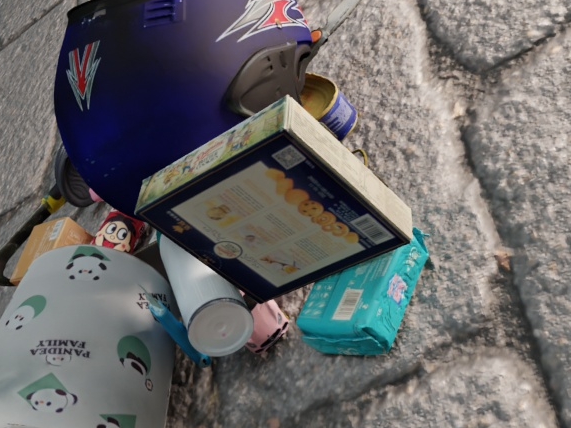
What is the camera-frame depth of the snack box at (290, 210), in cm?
83.2
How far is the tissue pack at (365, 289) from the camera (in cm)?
87.0
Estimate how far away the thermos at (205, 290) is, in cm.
98.7
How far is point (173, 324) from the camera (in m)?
0.91
